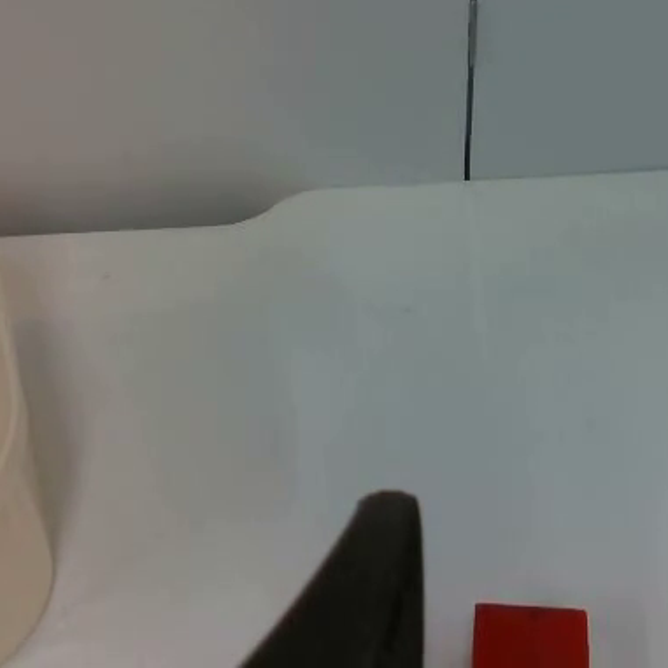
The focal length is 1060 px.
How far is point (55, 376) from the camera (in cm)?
59.7
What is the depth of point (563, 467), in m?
0.57
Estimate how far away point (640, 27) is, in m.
0.63
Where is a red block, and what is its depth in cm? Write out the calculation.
Location: (532, 640)
Endpoints: (474, 635), (588, 635)
Span in pixels = 588 - 474 = 114 px
Real span ≈ 4.9 cm
Distance from the camera = focal length × real span / span in pixels = 1060 × 4.9 / 114 = 45.6 cm
